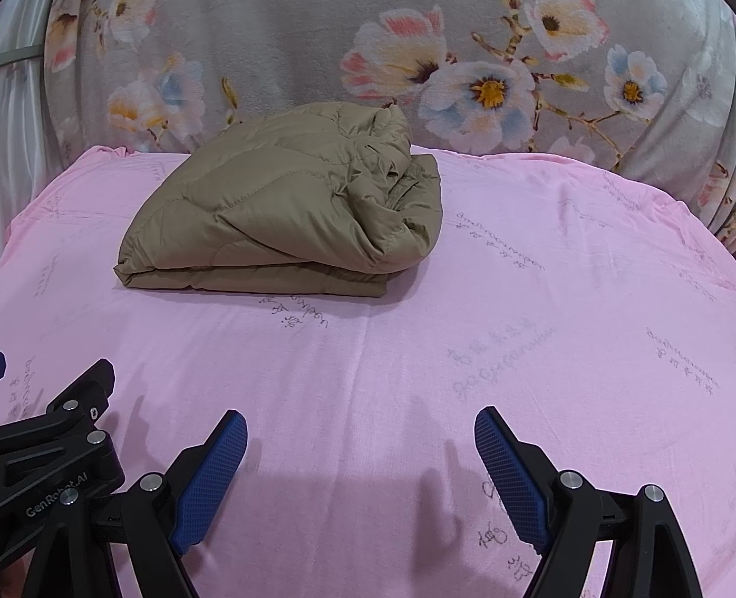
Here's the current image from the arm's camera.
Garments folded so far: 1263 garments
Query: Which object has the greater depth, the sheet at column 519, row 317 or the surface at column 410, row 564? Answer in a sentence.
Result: Of the sheet at column 519, row 317 and the surface at column 410, row 564, the camera is farther from the sheet at column 519, row 317.
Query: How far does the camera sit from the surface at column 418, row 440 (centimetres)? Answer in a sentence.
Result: From where the picture was taken, the surface at column 418, row 440 is about 14.2cm away.
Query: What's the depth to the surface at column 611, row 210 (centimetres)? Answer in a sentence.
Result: The estimated depth of the surface at column 611, row 210 from the camera is 43.4cm.
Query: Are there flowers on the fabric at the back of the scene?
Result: Yes, the fabric at the back has a large floral pattern.
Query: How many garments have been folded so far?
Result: So far, 1263 garments have been folded.
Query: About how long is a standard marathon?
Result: A standard marathon is about 42.2 kilometres, or 26.2 miles, long.
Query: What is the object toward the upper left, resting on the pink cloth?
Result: A folded olive-green puffy jacket or quilt.
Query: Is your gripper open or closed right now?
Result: It's open.
